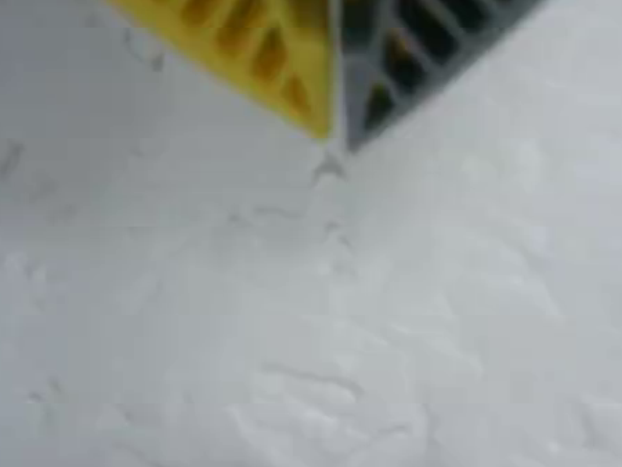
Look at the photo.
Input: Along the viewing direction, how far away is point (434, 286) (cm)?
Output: 13.6 cm
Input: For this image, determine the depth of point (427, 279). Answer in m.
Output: 0.137 m
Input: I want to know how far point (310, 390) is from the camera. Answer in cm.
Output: 13.2 cm
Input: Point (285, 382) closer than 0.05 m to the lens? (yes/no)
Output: No
